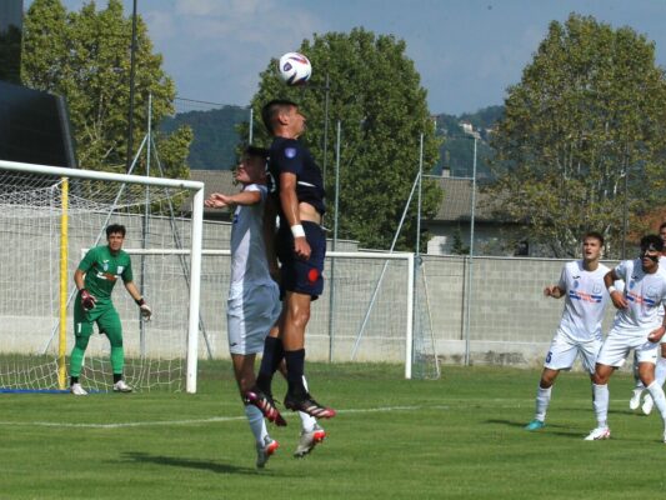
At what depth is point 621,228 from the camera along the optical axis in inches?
3111

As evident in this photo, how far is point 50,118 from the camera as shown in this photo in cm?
4330

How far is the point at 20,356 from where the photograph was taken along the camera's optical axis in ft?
82.1

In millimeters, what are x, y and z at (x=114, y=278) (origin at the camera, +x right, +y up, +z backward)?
(-2917, -375, -20829)

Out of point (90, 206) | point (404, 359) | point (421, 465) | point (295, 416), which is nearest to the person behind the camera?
point (421, 465)

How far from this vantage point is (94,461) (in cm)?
1109

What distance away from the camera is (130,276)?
68.9 ft

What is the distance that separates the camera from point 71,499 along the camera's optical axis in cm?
882

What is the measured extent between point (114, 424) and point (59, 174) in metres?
5.99

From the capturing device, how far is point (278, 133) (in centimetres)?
1105

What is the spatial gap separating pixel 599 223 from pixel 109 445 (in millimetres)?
67150

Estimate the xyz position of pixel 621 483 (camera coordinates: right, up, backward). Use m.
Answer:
(1.96, -1.58, -10.63)

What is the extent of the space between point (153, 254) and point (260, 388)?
60.8 feet

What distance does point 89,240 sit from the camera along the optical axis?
27119 millimetres

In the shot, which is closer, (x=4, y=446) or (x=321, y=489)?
(x=321, y=489)

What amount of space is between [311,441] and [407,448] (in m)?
2.28

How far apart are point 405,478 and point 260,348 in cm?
143

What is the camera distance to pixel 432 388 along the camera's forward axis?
25.2m

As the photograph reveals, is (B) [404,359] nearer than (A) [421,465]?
No

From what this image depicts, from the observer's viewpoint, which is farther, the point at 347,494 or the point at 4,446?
the point at 4,446

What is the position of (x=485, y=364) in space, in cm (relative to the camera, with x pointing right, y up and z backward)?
(387, -290, -3968)

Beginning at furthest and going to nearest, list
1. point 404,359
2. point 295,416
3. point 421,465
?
1. point 404,359
2. point 295,416
3. point 421,465

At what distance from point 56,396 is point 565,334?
20.9ft
